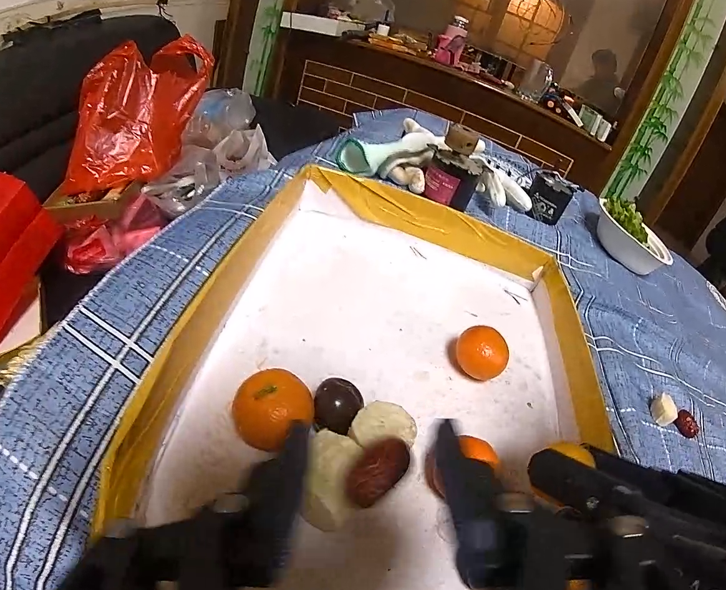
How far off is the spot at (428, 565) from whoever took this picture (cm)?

Approx. 14.0 cm

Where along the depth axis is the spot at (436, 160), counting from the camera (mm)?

Approx. 385 mm

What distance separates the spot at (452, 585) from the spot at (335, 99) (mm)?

Approx. 1360 mm

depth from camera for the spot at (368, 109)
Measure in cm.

Approx. 119.5 cm

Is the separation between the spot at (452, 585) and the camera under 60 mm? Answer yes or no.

No

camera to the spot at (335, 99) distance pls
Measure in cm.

Approx. 121.5 cm

